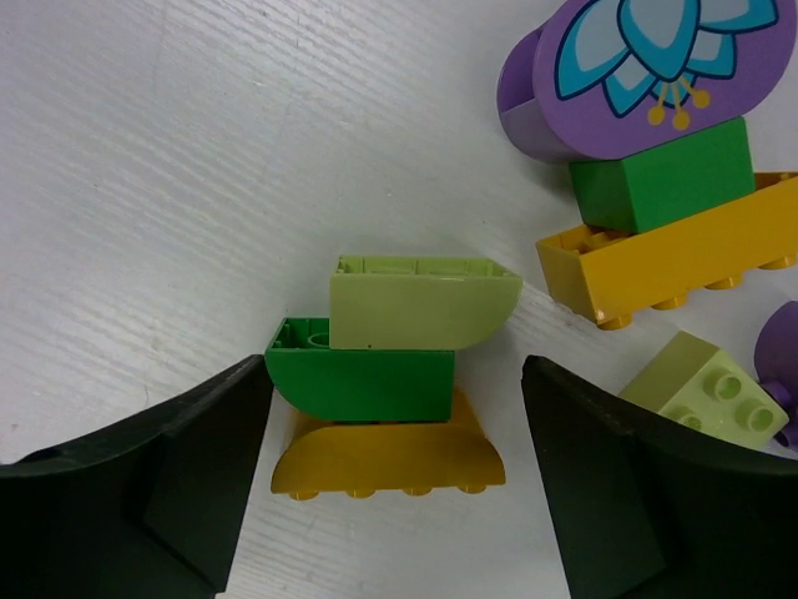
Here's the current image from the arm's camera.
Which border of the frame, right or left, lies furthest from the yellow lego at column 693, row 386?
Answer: left
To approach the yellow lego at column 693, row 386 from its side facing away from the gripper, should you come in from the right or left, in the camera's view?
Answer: right
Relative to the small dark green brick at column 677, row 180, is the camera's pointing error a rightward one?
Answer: no
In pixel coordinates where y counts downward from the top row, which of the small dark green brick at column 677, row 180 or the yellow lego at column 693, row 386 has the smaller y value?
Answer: the small dark green brick
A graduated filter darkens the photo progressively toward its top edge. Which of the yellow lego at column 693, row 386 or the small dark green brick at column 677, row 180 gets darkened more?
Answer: the small dark green brick
